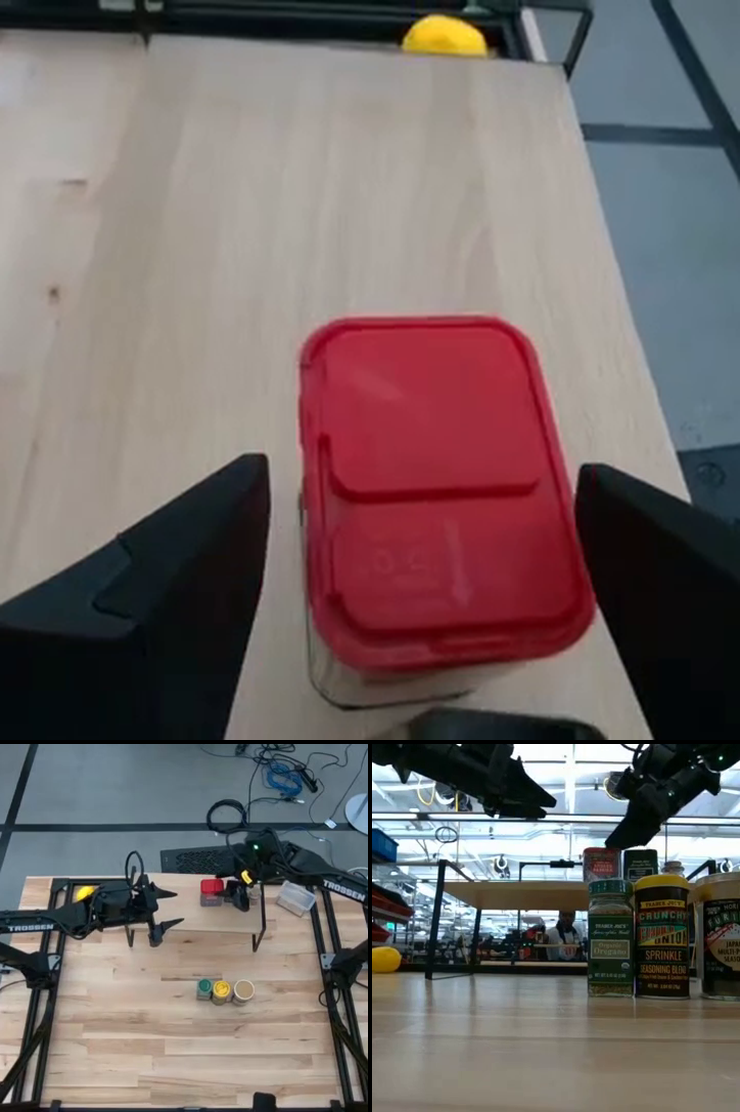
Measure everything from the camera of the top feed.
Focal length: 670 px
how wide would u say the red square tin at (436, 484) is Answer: 4.7 centimeters
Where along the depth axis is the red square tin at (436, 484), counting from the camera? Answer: 11.3 centimeters
